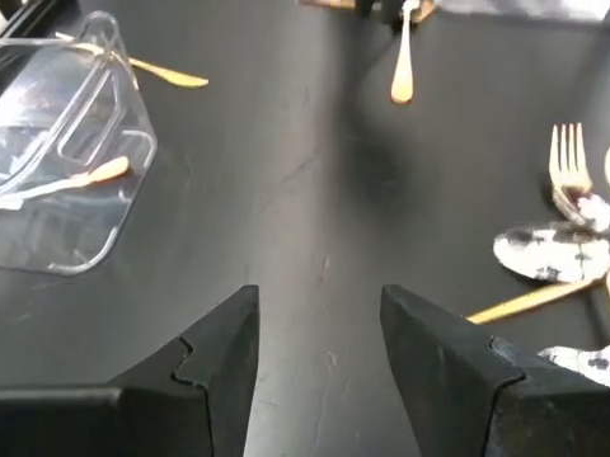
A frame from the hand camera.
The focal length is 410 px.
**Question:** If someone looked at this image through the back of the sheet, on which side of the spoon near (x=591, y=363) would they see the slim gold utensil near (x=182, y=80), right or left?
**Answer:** Right

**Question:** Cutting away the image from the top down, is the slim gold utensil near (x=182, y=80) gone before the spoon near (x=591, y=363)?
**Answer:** Yes

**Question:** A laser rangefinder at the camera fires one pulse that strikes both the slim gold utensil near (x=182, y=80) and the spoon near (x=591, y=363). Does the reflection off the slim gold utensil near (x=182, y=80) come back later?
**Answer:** Yes

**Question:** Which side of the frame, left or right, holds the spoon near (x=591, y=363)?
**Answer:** Right

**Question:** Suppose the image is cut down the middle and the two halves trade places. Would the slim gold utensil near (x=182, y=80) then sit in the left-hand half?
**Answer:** No

